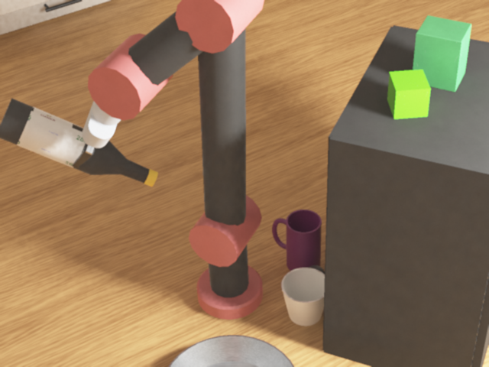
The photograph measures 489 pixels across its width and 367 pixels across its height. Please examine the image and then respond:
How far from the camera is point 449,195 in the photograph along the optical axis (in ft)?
4.45

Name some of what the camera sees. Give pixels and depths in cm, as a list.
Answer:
- mug [301,238]: 178.1 cm
- box [442,51]: 142.5 cm

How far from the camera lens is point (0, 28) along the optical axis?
8.403 ft

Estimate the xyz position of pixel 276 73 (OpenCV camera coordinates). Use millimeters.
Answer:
(81, -282, 2392)

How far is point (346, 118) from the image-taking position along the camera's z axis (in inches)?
55.87

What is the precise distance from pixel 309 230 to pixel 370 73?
0.44 metres

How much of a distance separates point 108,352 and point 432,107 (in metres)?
0.74

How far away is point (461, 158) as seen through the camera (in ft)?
4.38

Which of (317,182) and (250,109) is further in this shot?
(250,109)

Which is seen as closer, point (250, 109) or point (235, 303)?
point (235, 303)

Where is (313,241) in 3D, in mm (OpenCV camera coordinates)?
(132, 112, 1792)

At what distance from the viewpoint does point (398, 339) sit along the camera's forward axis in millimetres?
1595

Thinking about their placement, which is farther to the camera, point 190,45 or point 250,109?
point 250,109

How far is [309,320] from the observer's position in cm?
173.3

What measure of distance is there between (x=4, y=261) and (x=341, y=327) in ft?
2.35

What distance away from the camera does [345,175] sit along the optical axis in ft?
4.63

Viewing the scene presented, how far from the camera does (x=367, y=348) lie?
5.383 feet

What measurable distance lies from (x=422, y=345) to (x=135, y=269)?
60.6 cm
